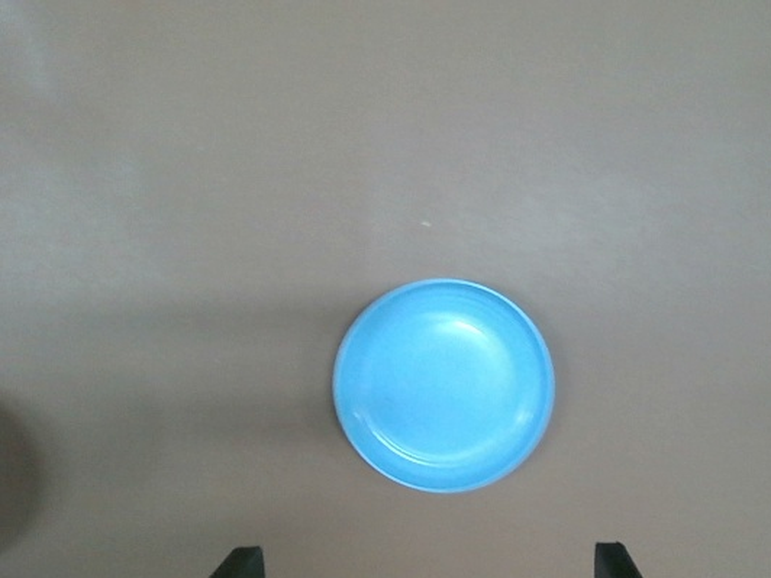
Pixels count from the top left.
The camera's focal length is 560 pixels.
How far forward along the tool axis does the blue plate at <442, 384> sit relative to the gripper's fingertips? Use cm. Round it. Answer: 36 centimeters
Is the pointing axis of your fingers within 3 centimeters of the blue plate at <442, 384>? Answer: yes
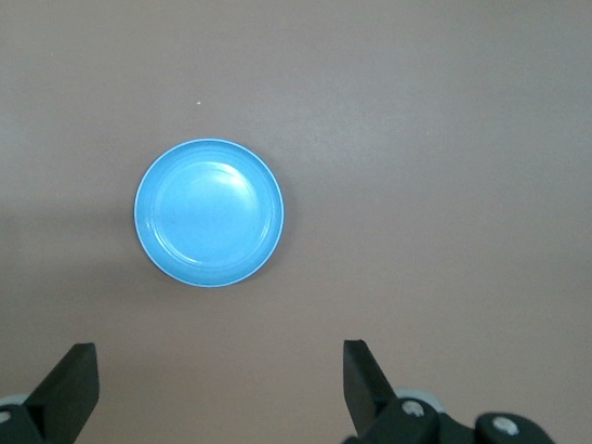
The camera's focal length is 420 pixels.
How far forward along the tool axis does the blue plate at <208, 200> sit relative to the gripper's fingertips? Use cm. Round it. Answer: 41 centimeters
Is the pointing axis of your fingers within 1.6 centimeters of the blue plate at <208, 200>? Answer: no
